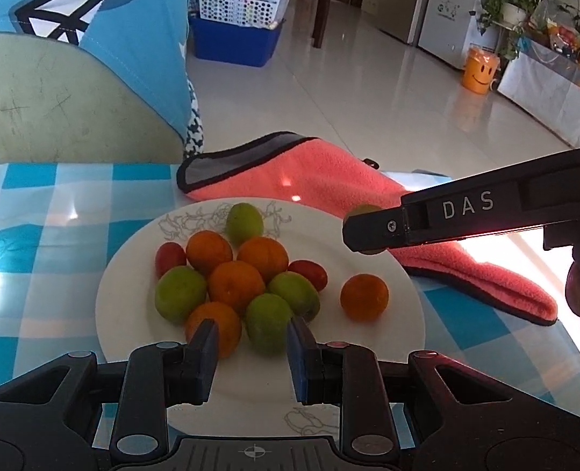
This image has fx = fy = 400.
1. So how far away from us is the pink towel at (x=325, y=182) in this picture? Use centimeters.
34.9 centimetres
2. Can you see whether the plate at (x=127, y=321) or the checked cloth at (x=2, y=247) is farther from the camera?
The checked cloth
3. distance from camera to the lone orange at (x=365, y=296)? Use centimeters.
24.2 centimetres
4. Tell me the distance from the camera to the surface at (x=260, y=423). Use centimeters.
18.1 centimetres
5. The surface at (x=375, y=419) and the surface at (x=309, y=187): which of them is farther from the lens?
The surface at (x=309, y=187)
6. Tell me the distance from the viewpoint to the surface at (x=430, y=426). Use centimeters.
7.3 centimetres
